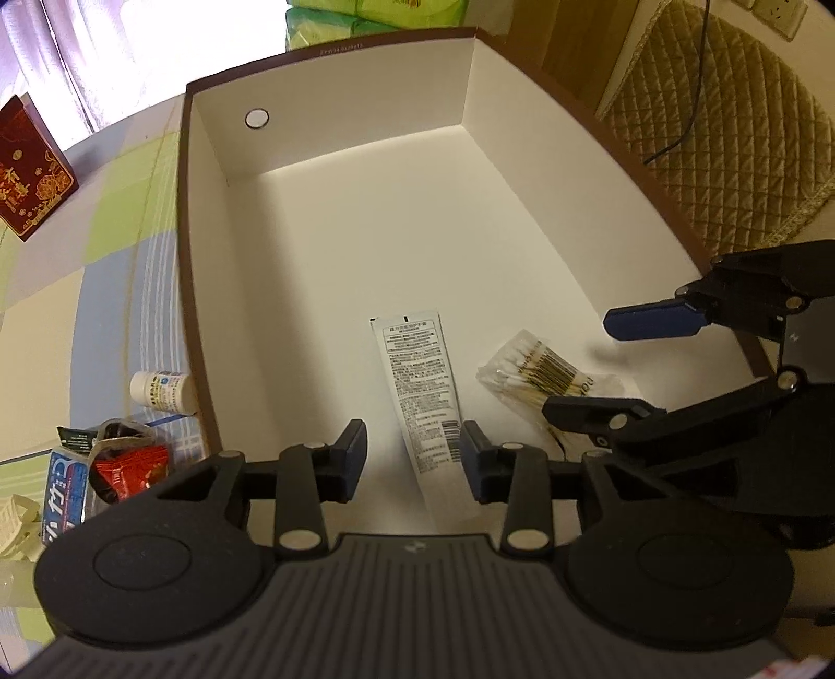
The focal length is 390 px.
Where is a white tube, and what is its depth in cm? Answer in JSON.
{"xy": [423, 402], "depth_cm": 22.5}
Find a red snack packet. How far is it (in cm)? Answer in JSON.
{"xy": [131, 465], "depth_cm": 17.4}
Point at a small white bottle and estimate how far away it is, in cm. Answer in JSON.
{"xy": [159, 389], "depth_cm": 21.0}
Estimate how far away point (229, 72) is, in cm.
21.7
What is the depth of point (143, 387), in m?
0.211
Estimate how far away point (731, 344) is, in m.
0.157
